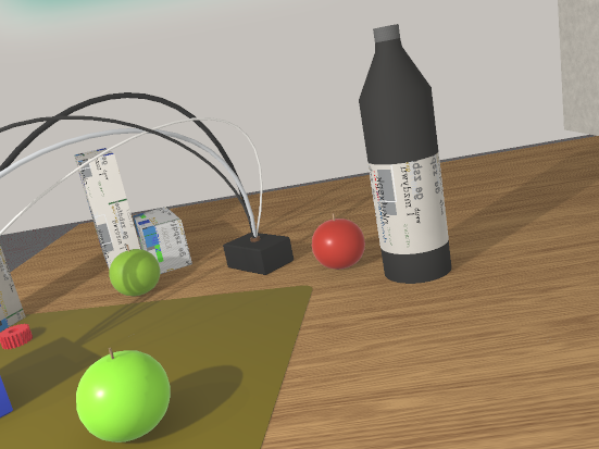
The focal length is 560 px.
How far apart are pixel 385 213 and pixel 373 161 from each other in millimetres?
67

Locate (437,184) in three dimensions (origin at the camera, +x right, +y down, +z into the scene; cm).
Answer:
(16.8, -4.9, 69.1)

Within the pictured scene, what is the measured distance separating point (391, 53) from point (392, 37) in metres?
0.019

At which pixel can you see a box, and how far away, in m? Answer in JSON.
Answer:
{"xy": [163, 238], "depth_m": 0.921}

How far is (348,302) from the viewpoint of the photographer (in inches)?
27.33

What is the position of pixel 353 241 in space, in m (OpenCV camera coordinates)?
(0.074, 0.024, 0.773)

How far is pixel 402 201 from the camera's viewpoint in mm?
684

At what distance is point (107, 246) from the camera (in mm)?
977

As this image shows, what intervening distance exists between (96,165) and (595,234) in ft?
2.521

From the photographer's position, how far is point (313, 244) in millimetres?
792

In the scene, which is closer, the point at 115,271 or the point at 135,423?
the point at 135,423

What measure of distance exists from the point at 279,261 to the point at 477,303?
1.043 feet

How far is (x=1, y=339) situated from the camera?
2.432ft

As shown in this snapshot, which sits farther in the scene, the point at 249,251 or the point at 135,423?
the point at 249,251

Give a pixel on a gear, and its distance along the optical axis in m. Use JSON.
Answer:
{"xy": [15, 336], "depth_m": 0.741}

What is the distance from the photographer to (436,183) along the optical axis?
689 mm

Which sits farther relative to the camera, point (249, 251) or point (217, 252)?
point (217, 252)

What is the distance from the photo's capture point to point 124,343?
2.288ft

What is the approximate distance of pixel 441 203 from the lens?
702 millimetres

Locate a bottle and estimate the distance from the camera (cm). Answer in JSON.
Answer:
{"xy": [403, 164], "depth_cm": 66.9}
